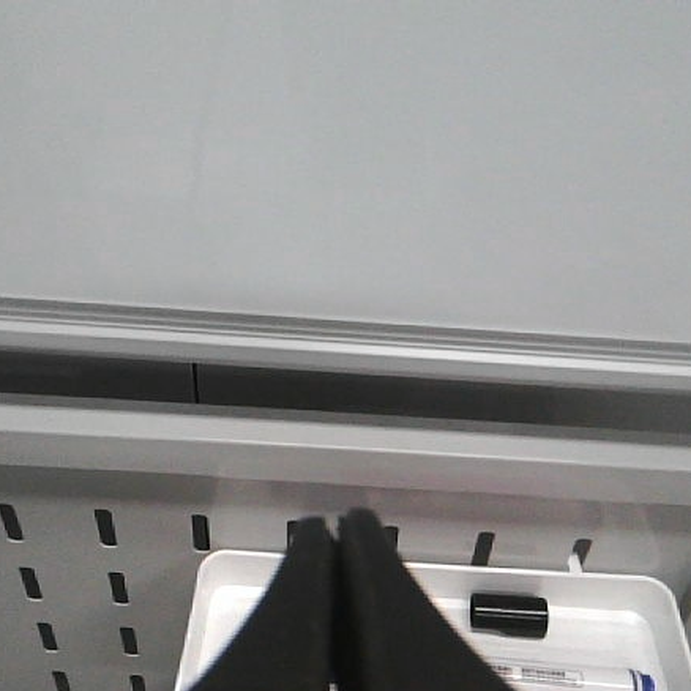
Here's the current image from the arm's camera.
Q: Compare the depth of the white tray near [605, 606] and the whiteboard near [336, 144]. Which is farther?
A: the white tray
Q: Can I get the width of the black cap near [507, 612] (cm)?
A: 1.9 centimetres
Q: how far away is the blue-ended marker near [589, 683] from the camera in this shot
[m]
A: 0.305 metres
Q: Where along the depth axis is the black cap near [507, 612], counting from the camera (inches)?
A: 13.1 inches
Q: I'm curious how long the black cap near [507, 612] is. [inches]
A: 1.3 inches
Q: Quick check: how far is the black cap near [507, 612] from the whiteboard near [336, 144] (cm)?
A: 21.7 centimetres
